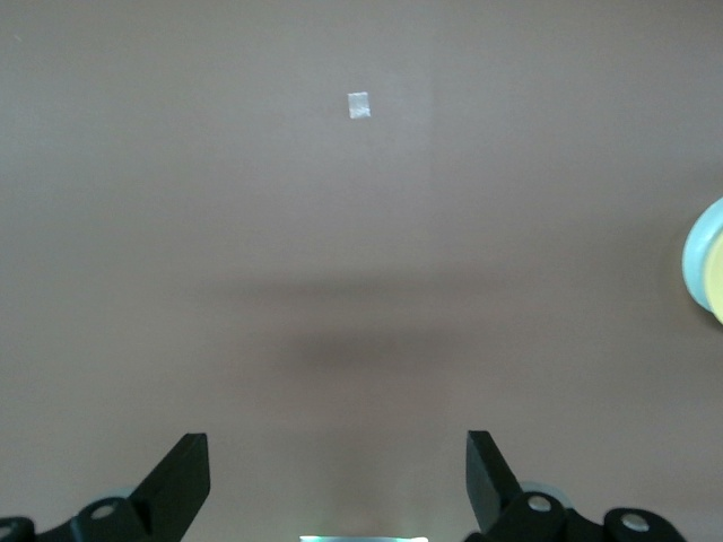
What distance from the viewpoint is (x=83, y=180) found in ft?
1.869

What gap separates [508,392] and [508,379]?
19 mm

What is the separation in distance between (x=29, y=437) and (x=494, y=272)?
2.371 feet

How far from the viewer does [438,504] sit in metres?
0.665

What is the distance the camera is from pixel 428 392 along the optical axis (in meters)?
0.626

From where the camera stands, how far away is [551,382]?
62.0cm

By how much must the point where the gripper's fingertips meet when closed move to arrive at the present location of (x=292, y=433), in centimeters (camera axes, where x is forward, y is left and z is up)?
(47.9, 9.7, -16.9)

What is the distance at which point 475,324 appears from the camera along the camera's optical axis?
1.980 ft

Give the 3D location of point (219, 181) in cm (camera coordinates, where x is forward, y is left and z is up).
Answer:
(56.7, 18.9, 12.3)

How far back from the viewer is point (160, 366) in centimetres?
62.4

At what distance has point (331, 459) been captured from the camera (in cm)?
65.1

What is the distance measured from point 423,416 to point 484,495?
0.527 metres

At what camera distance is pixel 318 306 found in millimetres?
601

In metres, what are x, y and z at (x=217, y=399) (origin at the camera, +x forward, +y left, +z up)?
(0.633, 0.214, -0.179)

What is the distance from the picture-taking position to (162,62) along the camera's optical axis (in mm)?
538

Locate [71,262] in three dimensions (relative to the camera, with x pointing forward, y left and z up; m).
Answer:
(0.593, 0.401, 0.018)

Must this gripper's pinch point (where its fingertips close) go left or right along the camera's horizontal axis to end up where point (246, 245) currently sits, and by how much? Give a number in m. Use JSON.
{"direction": "left", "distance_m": 0.148}

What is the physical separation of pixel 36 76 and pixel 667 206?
820 mm

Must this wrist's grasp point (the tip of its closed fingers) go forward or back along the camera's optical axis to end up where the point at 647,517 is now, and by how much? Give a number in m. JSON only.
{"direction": "back", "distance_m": 0.070}

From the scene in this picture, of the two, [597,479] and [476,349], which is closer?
[476,349]

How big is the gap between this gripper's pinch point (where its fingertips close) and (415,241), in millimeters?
436

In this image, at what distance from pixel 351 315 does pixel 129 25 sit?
1.496ft

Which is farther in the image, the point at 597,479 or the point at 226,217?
the point at 597,479

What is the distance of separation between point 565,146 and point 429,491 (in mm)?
527

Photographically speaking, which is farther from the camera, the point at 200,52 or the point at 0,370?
the point at 0,370
